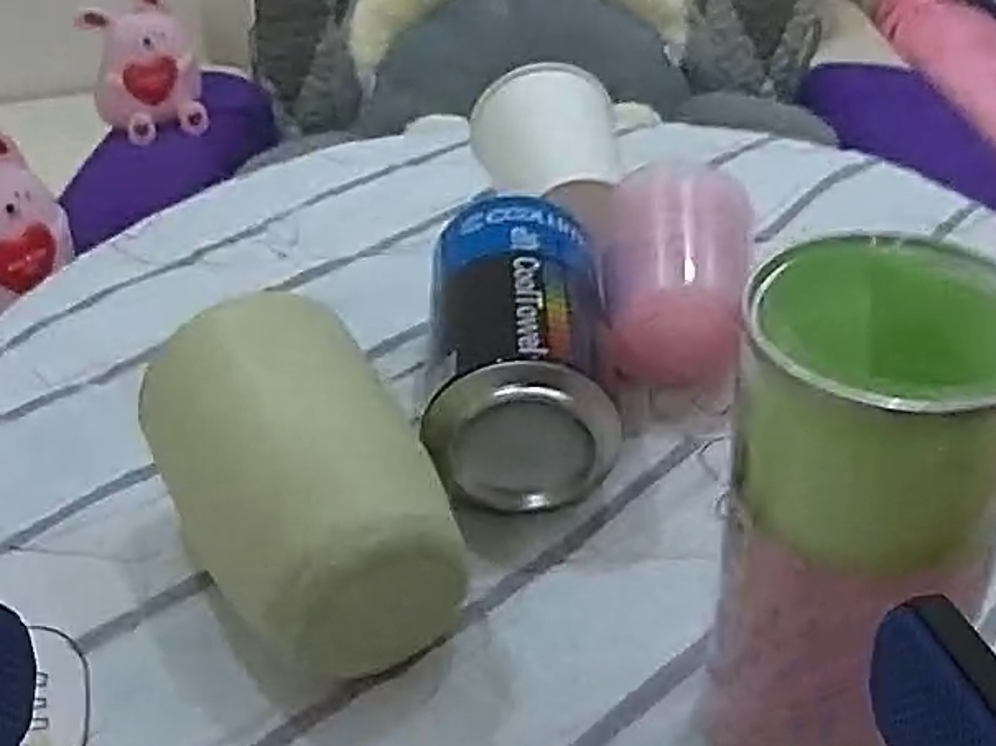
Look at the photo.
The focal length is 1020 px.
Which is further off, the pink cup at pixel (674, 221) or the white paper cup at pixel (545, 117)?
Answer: white paper cup
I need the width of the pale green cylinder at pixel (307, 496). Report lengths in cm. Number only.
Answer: 7.2
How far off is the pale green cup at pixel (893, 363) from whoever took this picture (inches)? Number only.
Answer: 8.5
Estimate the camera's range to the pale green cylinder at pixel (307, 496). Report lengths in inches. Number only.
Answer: 10.2
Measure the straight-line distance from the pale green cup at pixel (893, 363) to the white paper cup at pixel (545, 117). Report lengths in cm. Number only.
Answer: 26.5
